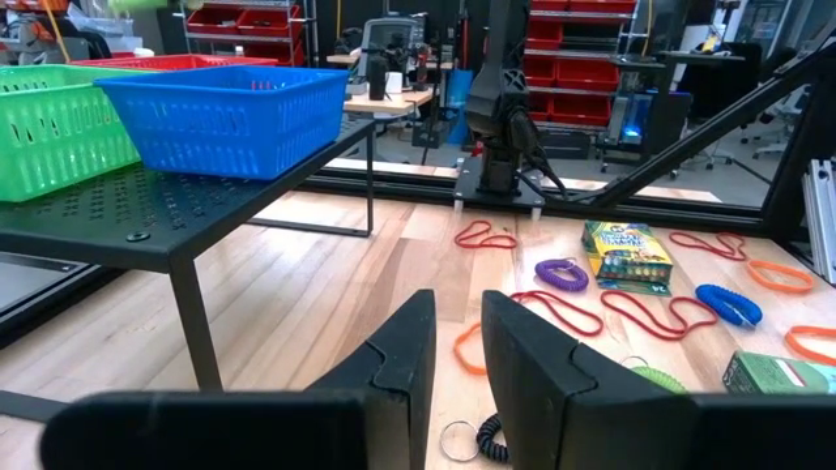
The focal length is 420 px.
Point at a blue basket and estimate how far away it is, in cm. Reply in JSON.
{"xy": [225, 122], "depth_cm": 24.3}
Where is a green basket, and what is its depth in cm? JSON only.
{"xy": [65, 139], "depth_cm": 23.5}
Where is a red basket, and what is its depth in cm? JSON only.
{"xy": [576, 109], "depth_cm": 400.6}
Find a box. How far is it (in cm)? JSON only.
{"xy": [631, 263], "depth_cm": 43.0}
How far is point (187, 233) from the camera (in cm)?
20.0
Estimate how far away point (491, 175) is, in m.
0.590
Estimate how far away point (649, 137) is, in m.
3.441
